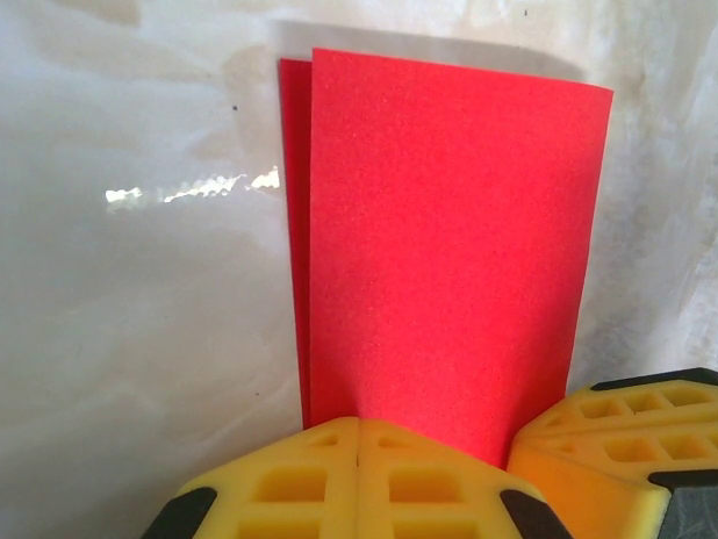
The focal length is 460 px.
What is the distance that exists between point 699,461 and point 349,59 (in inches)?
4.15

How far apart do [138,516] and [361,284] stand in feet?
0.172

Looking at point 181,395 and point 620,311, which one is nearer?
point 181,395

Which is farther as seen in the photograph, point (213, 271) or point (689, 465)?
point (689, 465)

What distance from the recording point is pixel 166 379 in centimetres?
6.8

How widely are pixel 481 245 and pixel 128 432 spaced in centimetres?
7.9

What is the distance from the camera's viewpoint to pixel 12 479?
58 millimetres

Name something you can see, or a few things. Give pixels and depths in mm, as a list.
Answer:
- sheet [449, 246]: 99 mm

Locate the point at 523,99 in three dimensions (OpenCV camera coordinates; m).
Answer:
(0.038, -0.039, 0.105)

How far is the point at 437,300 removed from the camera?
10.0 cm

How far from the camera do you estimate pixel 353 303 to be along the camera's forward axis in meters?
0.086

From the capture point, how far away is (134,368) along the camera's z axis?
65 millimetres

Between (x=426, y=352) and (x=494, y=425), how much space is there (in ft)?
0.127

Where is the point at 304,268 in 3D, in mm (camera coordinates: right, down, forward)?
(-9, 0, 80)

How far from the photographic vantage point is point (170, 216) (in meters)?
0.065

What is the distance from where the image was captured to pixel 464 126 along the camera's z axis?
3.72 inches

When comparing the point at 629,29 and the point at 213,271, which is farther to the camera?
the point at 629,29

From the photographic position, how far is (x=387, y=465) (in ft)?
0.230
